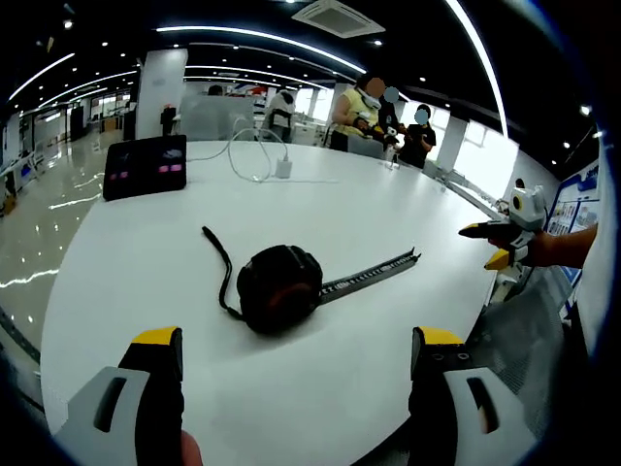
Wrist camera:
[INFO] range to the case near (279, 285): 17.1 centimeters
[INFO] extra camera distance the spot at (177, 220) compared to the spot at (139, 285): 12.8 centimeters
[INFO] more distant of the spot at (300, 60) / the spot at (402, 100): the spot at (402, 100)
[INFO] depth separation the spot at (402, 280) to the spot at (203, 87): 366.0 centimeters
